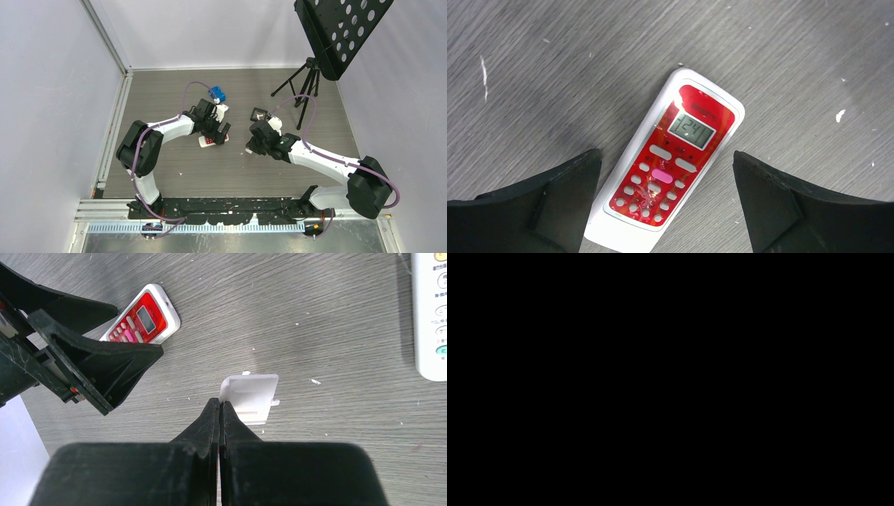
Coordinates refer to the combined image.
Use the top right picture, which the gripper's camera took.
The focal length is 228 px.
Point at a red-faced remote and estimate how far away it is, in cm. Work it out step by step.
Location: (679, 152)
Edges: (627, 146), (695, 188)
Size in the image = sqrt((695 - 627)^2 + (188 - 146)^2) = 80 px
Real size ≈ 5.4 cm
Depth = focal length * real size / size in the image = 228 * 5.4 / 80 = 15.4 cm
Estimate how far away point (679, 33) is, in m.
0.14
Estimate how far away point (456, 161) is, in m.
0.14
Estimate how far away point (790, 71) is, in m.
0.16
